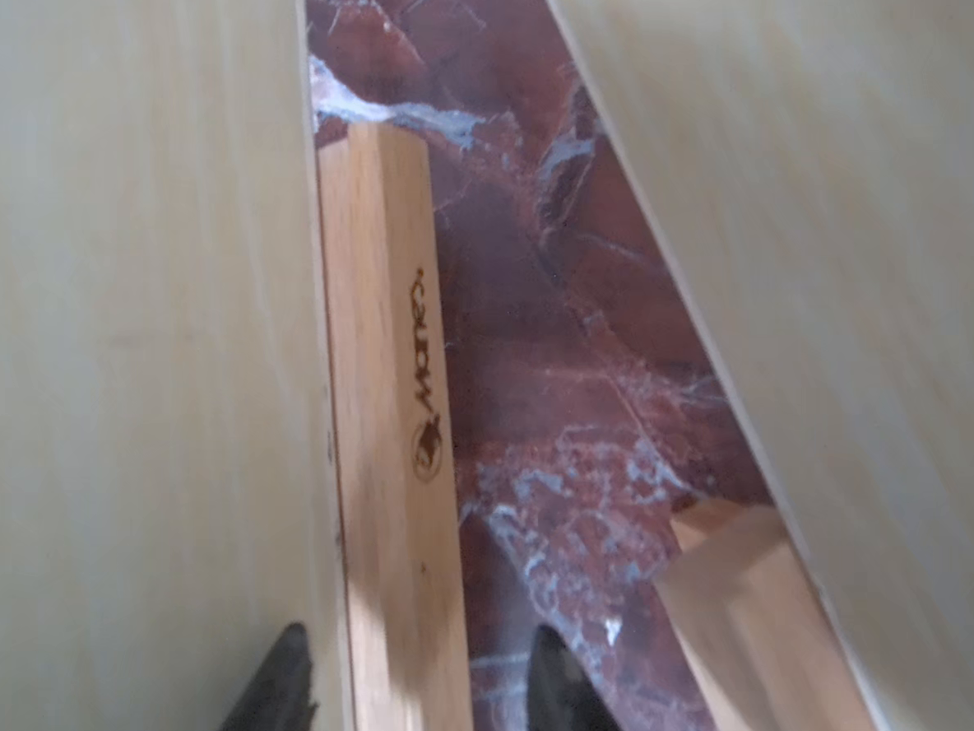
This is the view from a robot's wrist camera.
Prompt: What lateral offset do the fingertips have to make up to be aligned with the thin plywood board at <841, 182>?
(1) right: 5 cm
(2) left: 5 cm
Response: (1)

Prompt: How much should the hand move in the plane perpendicular to the gripper's axis to point right at the narrow wooden strip at <380, 261>?
(1) left: 1 cm, then up: 5 cm
(2) left: 1 cm, then down: 5 cm
Response: (1)

Prompt: I want to know how far the thin plywood board at <841, 182> is from the camera.
(1) 11 cm
(2) 3 cm
(3) 4 cm
(4) 7 cm
Response: (4)

